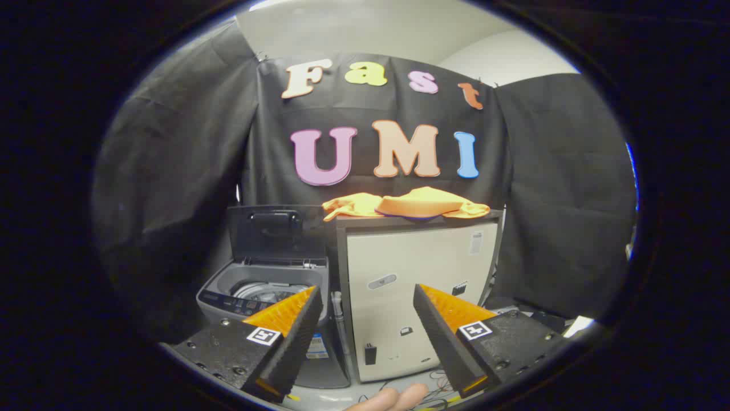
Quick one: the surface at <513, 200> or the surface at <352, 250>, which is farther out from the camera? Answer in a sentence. Between the surface at <352, 250> and the surface at <513, 200>, the object deeper in the scene is the surface at <513, 200>.
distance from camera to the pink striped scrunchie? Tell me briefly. I can't spot any pink striped scrunchie.
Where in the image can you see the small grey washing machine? <268, 294>
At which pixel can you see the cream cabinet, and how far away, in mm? <422, 269>, 358 millimetres
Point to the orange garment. <408, 204>
